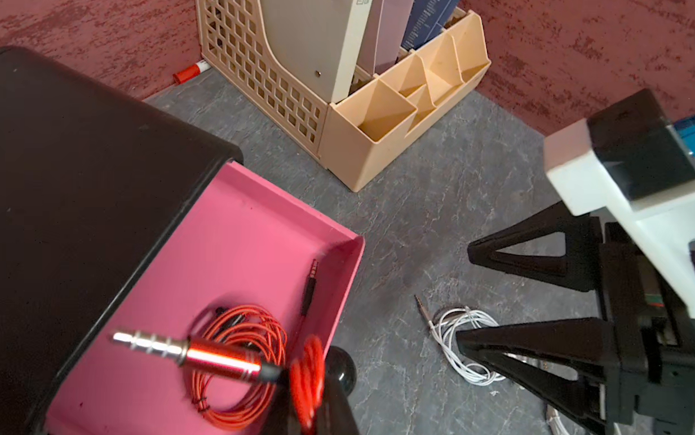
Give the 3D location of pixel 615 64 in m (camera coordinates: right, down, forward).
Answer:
(0.378, -0.207, 0.568)

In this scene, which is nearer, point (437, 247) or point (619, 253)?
point (619, 253)

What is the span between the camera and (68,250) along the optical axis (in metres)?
0.189

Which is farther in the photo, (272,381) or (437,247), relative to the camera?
(437,247)

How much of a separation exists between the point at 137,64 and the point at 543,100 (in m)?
0.633

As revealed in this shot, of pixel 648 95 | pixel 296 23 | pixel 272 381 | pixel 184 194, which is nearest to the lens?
pixel 272 381

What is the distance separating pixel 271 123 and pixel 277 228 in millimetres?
264

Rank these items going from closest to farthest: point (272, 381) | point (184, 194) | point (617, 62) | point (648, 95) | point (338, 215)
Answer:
point (272, 381) → point (648, 95) → point (184, 194) → point (338, 215) → point (617, 62)

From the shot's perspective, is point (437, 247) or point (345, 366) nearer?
point (345, 366)

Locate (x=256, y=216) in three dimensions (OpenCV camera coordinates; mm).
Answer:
(-71, -1, 286)

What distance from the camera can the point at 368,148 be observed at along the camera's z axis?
0.416m

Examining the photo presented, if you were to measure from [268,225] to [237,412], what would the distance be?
0.383 ft

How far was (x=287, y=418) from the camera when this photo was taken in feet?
0.264

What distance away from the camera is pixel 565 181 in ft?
0.590

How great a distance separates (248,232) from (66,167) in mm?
123

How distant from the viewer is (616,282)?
0.693 ft

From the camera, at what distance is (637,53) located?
0.546 meters

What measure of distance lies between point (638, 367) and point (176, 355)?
19.0cm

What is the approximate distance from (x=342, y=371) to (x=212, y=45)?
18.24 inches

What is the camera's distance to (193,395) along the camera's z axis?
22.1 cm

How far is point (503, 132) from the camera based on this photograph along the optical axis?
0.606 metres

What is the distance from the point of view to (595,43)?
0.567 metres

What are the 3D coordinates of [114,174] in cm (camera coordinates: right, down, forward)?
(-14.2, -2.5, 21.6)
